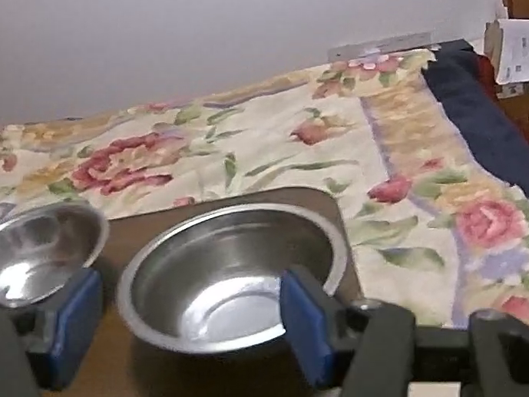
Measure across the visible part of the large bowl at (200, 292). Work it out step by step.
Physical size ≈ 12.4 cm
Edges: (121, 316), (345, 241)
Apparent size = √((345 - 121)² + (316 - 241)²) = 236 px
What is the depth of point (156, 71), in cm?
220.3
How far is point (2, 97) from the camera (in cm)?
231.7
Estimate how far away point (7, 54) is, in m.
2.233
